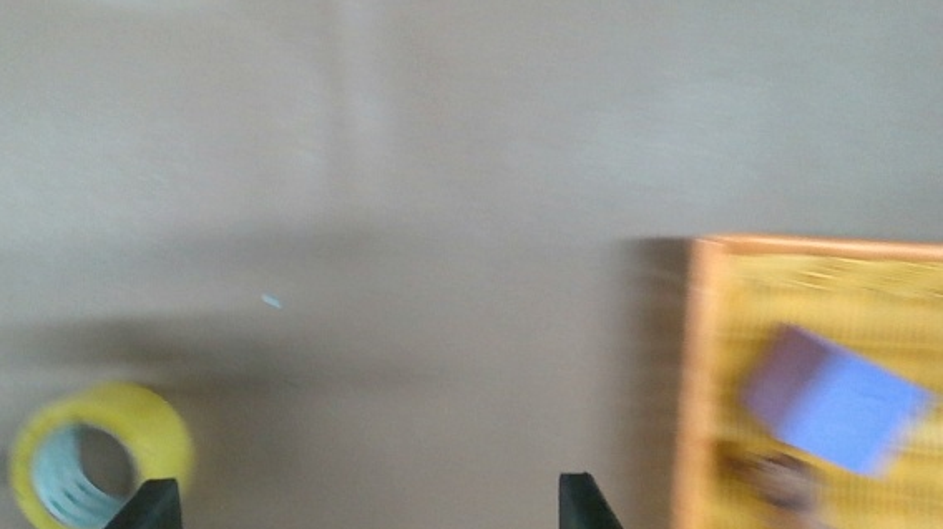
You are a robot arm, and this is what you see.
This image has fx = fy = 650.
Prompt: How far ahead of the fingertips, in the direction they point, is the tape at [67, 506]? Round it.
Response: Approx. 25 cm.

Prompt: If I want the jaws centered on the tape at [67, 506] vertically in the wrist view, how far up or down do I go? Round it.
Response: Around 14 cm down, I think.

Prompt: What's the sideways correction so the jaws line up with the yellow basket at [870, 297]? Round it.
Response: Should be 31 cm to the right.

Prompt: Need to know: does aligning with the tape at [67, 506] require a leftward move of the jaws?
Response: yes

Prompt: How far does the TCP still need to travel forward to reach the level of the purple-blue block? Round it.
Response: 20 cm in the pointing direction.

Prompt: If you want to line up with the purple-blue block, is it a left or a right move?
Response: Right, no doubt.

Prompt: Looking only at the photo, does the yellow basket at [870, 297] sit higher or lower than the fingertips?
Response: The yellow basket at [870, 297] is higher in the photo.

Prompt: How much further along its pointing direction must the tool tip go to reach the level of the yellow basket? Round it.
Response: 25 cm more.

